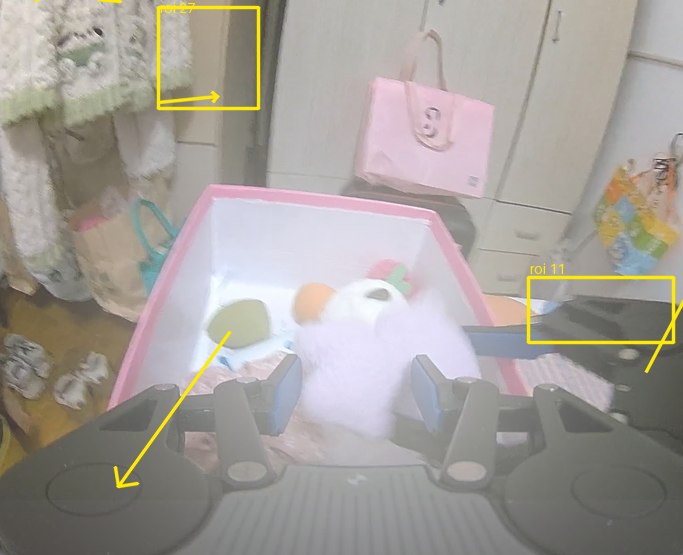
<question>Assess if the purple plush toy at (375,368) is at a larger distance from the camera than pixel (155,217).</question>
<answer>No</answer>
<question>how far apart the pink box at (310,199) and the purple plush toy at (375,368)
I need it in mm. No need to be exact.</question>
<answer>Around 203 millimeters</answer>
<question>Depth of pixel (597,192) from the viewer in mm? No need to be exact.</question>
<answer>Around 1022 millimeters</answer>
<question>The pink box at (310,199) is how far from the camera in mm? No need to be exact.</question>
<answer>Around 321 millimeters</answer>
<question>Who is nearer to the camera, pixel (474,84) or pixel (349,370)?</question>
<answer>Pixel (349,370)</answer>
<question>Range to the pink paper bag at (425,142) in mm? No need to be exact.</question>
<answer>Around 856 millimeters</answer>
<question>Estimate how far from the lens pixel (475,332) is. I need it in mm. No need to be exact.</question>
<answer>Around 192 millimeters</answer>
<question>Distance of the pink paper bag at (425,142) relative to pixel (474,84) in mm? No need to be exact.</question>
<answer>Around 249 millimeters</answer>
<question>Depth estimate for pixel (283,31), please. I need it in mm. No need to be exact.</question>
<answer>Around 771 millimeters</answer>
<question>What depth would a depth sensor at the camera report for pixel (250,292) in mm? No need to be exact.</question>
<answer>Around 363 millimeters</answer>
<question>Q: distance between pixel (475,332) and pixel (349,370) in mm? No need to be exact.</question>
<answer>Around 81 millimeters</answer>
